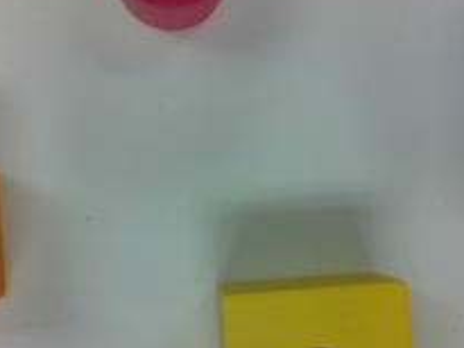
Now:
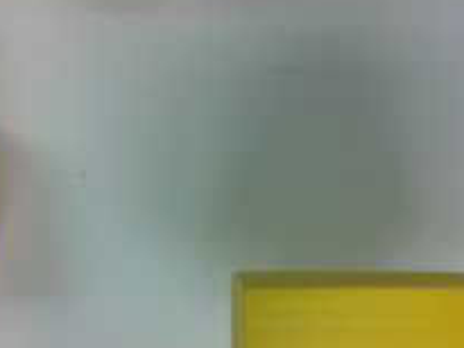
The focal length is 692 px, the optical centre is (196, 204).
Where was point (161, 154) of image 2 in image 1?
[160, 201]
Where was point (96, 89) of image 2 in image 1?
[101, 142]
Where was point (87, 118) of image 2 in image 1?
[93, 169]
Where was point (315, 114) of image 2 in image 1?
[300, 165]
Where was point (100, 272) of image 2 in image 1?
[105, 309]
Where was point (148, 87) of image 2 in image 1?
[148, 140]
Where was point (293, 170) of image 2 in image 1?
[279, 216]
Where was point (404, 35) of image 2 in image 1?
[378, 94]
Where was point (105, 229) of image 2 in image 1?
[109, 269]
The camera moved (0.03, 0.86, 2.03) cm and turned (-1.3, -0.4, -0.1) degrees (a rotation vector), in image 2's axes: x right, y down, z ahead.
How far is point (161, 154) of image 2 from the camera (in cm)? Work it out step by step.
Same point in image 1: (160, 201)
Lens distortion: small
Without the rotation = (160, 201) rotated by (1.3, 0.4, 0.1) degrees = (165, 185)
Disparity in y = 185 - 154 = 31 px
Pixels from centre = 185 - 204 = -19 px
Depth = (focal length × move down - pixels from centre × move ahead) / disparity = (692 × 0.86 - (-19) × 2.03) / 31 = (595.12 - (-38.57)) / 31 = 633.69 / 31 = 20.4 cm
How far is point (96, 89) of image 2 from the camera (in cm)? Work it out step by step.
Same point in image 1: (101, 142)
Lens distortion: small
Without the rotation = (101, 142) rotated by (1.3, 0.4, 0.1) degrees = (106, 126)
Disparity in y = 126 - 89 = 37 px
Pixels from centre = 126 - 204 = -78 px
Depth = (focal length × move down - pixels from centre × move ahead) / disparity = (692 × 0.86 - (-78) × 2.03) / 37 = (595.12 - (-158.34)) / 37 = 753.46 / 37 = 20.4 cm
